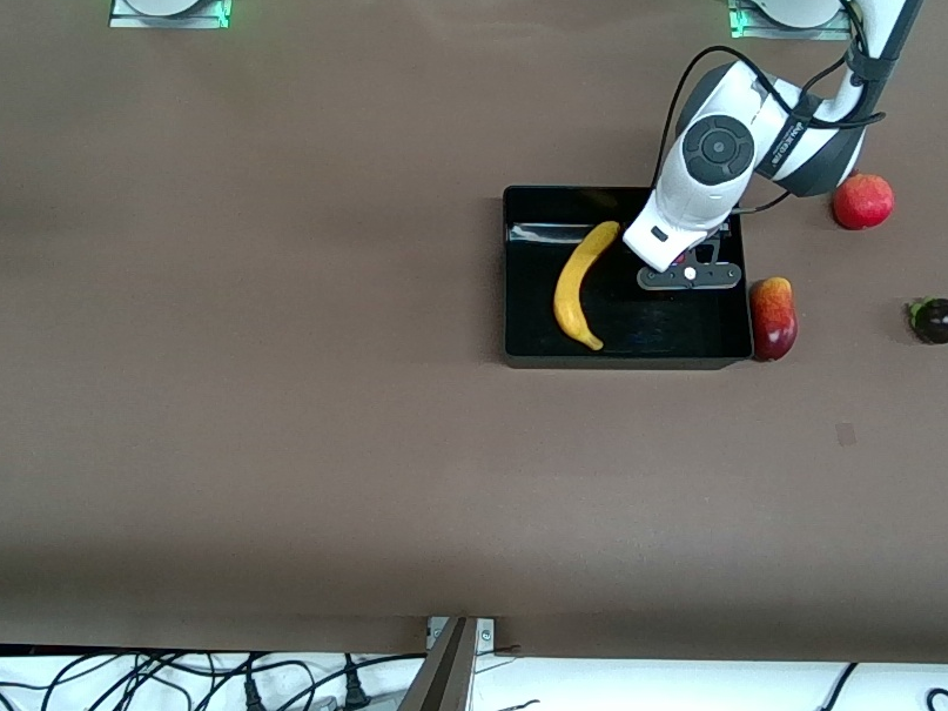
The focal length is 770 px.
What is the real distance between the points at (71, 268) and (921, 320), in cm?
122.3
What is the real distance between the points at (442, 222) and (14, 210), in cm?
64.4
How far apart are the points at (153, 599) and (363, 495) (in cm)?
29.3
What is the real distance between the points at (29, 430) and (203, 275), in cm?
30.9
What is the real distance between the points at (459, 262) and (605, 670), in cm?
57.3
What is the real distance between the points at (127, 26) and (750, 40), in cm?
101.7
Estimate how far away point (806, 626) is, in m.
0.968
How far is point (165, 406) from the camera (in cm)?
105.8
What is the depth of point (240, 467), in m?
1.032
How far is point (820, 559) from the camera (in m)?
0.995
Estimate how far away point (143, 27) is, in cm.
126.2
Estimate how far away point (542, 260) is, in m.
1.124
